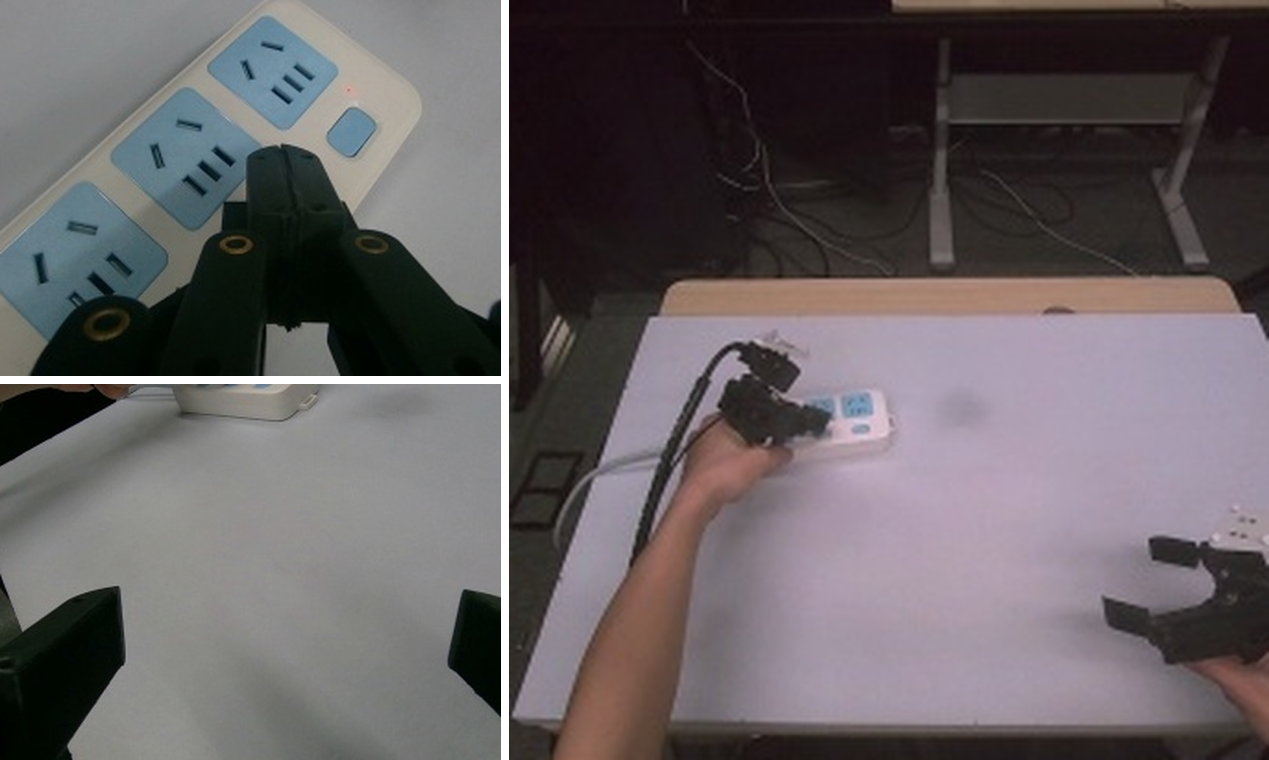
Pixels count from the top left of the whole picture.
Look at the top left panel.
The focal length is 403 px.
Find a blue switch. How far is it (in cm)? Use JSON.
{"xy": [352, 132], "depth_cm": 13.2}
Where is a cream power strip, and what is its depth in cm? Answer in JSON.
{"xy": [165, 182], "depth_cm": 11.5}
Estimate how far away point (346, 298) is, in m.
0.069
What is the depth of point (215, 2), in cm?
18.0
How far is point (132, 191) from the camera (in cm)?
11.3
